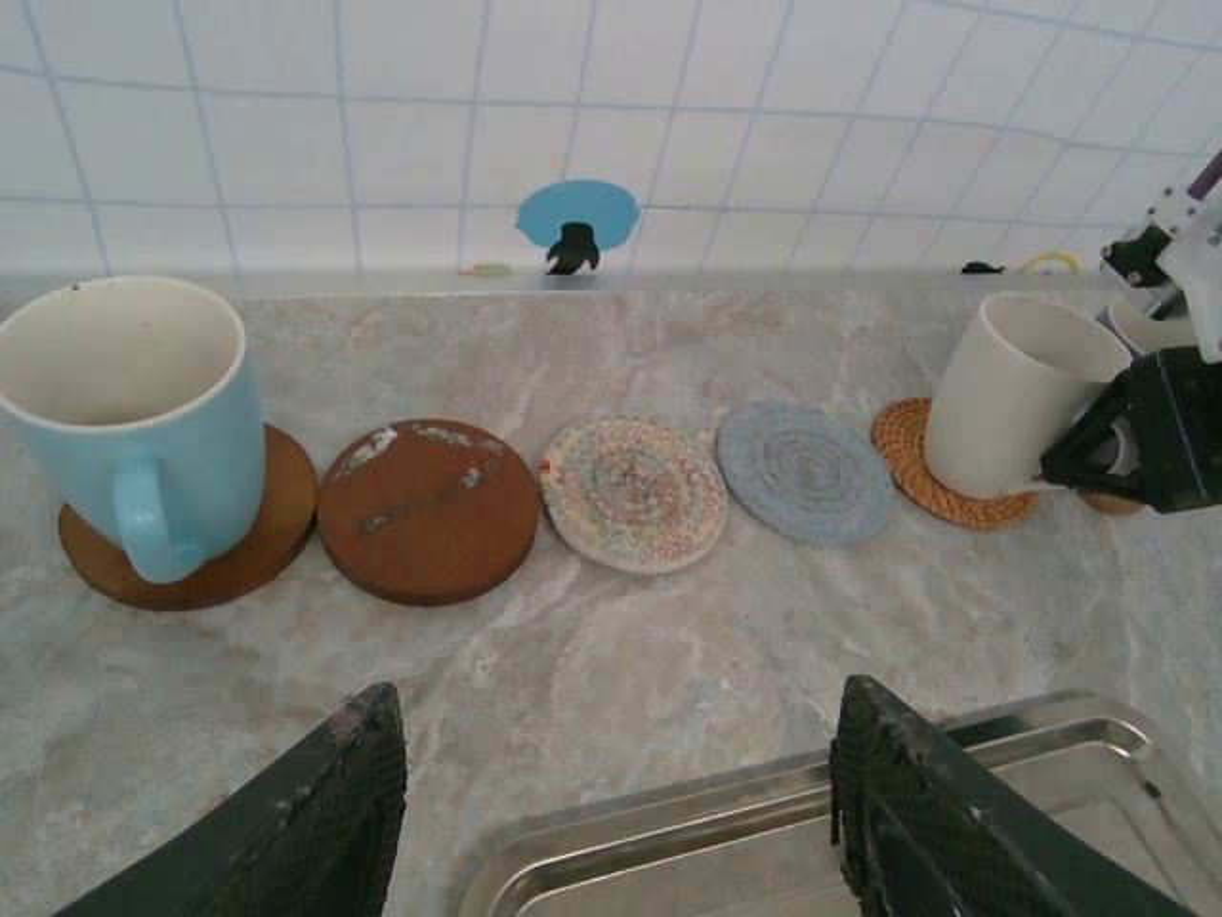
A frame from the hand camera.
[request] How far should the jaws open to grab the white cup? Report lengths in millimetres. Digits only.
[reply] 68
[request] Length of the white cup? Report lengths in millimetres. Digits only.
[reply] 121
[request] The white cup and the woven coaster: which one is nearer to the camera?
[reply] white cup
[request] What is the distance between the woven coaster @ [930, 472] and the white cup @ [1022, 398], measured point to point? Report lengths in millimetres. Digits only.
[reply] 92
